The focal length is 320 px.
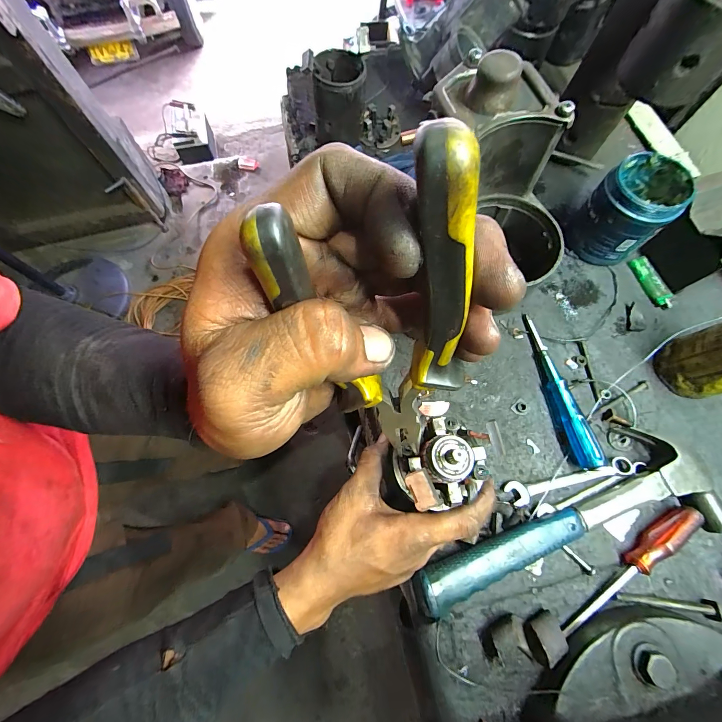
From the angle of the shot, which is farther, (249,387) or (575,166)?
(575,166)

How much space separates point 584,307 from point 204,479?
122.9cm

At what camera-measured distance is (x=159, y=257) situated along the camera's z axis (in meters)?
1.475

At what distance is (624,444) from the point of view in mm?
380

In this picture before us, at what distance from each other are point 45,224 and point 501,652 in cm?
193.3

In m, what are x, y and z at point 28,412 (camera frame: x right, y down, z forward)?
(-0.234, 0.037, 0.227)

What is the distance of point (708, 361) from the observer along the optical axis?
1.140ft

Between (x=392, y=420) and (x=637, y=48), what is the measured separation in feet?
1.605

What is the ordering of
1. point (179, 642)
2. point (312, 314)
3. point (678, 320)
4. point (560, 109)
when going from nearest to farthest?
point (312, 314) → point (560, 109) → point (179, 642) → point (678, 320)

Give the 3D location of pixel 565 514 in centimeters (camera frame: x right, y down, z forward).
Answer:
(21.1, 15.9, 33.3)

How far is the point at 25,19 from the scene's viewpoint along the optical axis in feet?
2.973

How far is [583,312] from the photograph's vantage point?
436mm

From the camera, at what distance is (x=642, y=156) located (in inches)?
15.35

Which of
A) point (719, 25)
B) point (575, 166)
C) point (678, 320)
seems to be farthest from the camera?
point (575, 166)

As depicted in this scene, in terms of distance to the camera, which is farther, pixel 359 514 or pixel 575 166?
pixel 575 166

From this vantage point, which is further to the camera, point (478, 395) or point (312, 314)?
point (478, 395)

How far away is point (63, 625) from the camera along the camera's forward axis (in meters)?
0.389

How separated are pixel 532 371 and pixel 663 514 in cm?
20.2

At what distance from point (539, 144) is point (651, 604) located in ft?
1.431

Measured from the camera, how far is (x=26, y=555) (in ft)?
0.907

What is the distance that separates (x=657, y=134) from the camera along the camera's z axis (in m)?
0.531

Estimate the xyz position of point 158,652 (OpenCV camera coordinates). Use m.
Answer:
(-0.141, 0.202, 0.224)

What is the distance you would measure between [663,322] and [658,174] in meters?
0.187
